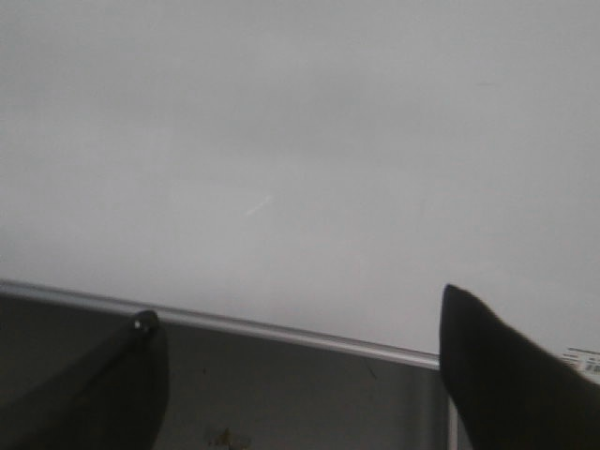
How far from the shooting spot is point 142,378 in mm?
98

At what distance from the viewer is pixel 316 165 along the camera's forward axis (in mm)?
328

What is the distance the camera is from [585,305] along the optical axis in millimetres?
372

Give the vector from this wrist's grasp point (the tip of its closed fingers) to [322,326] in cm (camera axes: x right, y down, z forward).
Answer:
(1.7, 6.8, 29.4)

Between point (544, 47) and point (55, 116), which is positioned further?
point (55, 116)

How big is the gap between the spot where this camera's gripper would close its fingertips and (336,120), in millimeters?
217

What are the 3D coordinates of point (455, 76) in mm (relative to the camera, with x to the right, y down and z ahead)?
(95, -87, 291)

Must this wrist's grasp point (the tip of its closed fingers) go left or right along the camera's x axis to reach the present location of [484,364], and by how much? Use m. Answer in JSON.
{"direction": "right", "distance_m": 0.035}

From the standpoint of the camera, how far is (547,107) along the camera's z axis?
0.296 metres

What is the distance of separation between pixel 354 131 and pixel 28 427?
0.893 ft

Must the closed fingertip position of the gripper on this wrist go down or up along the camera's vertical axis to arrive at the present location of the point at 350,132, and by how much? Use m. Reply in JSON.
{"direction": "up", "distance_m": 0.088}

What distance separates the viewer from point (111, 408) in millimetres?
85

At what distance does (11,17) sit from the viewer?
29.8 cm

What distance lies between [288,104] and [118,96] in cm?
11.8

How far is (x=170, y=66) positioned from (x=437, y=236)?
0.742 feet

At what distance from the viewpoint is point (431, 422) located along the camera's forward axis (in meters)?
0.958

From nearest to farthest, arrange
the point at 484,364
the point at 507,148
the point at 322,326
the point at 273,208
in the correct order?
1. the point at 484,364
2. the point at 507,148
3. the point at 273,208
4. the point at 322,326

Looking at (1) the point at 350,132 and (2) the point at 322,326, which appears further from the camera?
(2) the point at 322,326

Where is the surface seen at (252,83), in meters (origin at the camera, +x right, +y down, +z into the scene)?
(-0.034, -0.087, 0.304)

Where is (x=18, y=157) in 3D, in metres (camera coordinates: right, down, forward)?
(-0.219, -0.044, 0.356)

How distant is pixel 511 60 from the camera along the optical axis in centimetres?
28.4

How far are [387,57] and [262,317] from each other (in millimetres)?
247

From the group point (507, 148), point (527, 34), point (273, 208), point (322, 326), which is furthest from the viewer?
point (322, 326)

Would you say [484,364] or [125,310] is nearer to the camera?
[484,364]

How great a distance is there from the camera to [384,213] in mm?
343

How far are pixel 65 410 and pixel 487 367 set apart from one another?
0.075 meters

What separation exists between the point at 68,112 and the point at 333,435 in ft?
2.698
